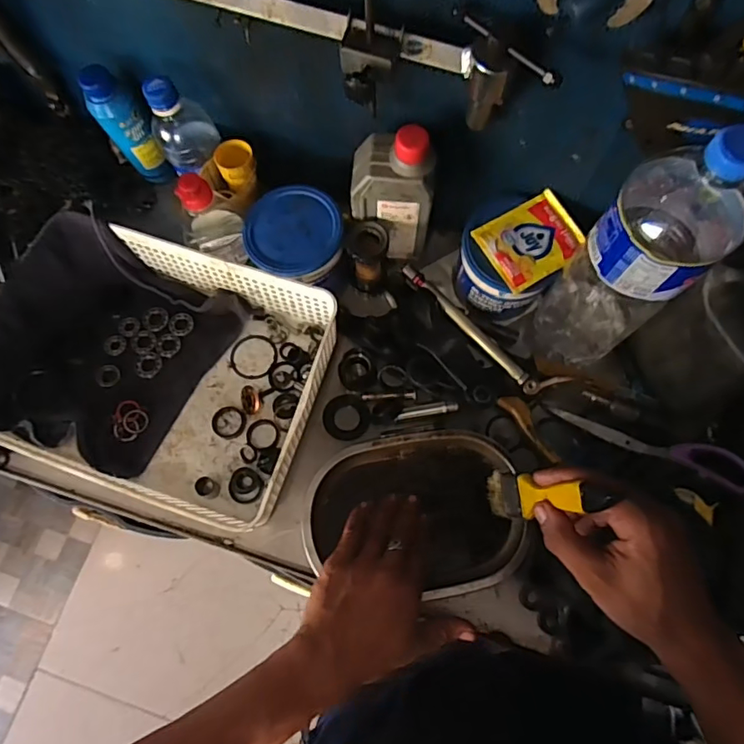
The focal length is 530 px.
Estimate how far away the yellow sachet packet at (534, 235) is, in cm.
53.0
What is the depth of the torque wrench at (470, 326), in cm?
58.5
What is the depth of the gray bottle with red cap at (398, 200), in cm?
53.7
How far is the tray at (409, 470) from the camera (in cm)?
53.3
